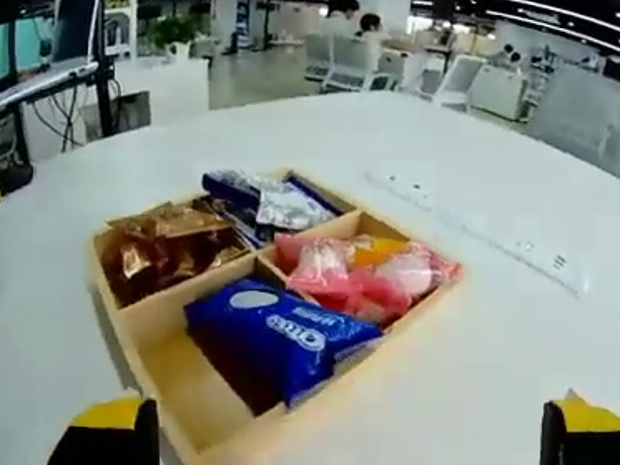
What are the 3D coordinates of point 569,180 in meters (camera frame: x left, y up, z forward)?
(-0.483, 0.106, 0.523)

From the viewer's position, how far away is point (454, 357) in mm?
209

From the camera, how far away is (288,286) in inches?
7.73

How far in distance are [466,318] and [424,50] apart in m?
3.626

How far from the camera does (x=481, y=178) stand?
474mm

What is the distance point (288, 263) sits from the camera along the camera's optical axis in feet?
0.763

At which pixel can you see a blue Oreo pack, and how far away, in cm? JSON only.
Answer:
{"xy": [278, 327], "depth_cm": 14.8}

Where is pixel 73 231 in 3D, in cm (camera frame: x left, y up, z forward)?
(26.1, 0.4, 32.2)

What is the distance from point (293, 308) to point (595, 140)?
1114 millimetres

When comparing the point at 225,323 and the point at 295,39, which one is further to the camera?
the point at 295,39

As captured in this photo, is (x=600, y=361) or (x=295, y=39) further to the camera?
(x=295, y=39)

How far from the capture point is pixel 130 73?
1609mm

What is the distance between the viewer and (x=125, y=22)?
258.5cm

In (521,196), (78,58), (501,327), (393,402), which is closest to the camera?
(393,402)

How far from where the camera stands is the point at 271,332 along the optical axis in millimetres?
147

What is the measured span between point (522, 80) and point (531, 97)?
1.136ft

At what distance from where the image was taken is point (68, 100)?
1.336 m

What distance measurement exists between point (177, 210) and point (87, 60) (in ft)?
1.978

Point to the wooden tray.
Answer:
(208, 444)
